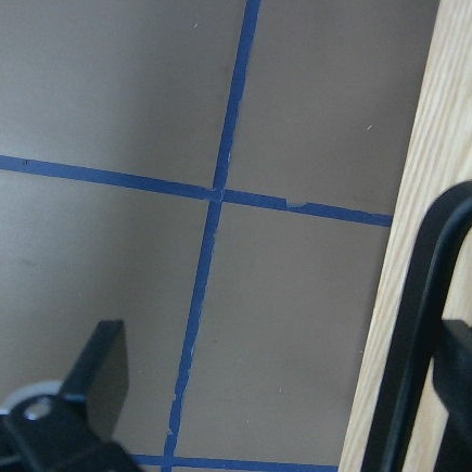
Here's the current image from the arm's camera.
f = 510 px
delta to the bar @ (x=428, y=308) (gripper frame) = 0.04 m right, 0.02 m up, 0.02 m back
